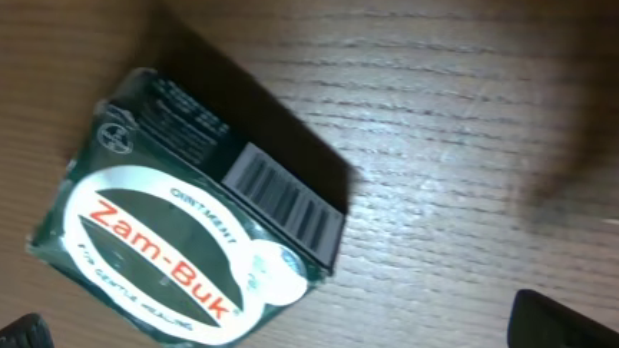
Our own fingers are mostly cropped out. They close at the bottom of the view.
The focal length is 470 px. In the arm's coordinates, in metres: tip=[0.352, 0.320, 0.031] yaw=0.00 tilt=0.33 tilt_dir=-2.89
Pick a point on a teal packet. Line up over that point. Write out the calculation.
Teal packet: pixel (188, 231)
Going straight down, the gripper lands at: (288, 295)
Gap right in the picture: about -0.025 m
Gap up in the picture: about 0.012 m
Picture right, in the arm's axes = (cos(yaw), sin(yaw)) = (cos(0.00), sin(0.00)) = (1.000, 0.000)
Picture up, in the arm's axes = (-sin(yaw), cos(yaw)) = (0.000, 1.000)
Move = gap right * picture right + gap up * picture up = -0.025 * (1.000, 0.000) + 0.012 * (0.000, 1.000) = (-0.025, 0.012) m
New position = tip + move = (0.352, 0.320) + (-0.025, 0.012) = (0.327, 0.332) m
Distance to move = sqrt((-0.025)^2 + 0.012^2) = 0.028 m
Lined up already (within 0.02 m)? 0.028 >= 0.02, so no
